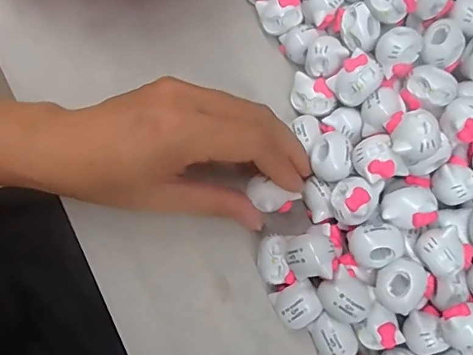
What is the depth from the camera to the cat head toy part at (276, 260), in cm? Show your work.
Edge pixels: (276, 234), (276, 286)
Actual span across the line of sight ~ 2.7 cm
Span in pixels = 286 - 234 = 52 px
Focal length ~ 480 px
Depth = focal length * actual span / span in pixels = 480 * 2.7 / 52 = 24.9 cm
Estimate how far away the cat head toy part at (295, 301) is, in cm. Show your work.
Edge pixels: (273, 309), (316, 290)
Actual span across the line of sight ~ 2.4 cm
Span in pixels = sqrt((316 - 273)**2 + (309 - 290)**2) = 47 px
Depth = focal length * actual span / span in pixels = 480 * 2.4 / 47 = 24.5 cm
